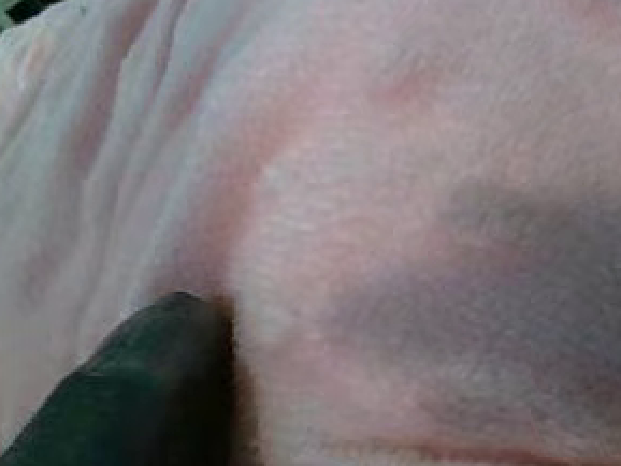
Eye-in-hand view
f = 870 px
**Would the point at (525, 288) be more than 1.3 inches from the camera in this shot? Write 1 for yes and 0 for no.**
1

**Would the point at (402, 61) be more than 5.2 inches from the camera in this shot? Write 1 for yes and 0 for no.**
0

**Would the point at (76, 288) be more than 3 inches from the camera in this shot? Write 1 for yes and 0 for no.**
1

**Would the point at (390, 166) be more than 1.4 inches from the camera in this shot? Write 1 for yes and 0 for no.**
1

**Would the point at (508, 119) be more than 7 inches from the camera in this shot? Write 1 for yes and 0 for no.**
0

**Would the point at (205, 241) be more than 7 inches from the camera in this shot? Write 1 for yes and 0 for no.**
0

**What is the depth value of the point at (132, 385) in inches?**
Depth: 3.2 inches.

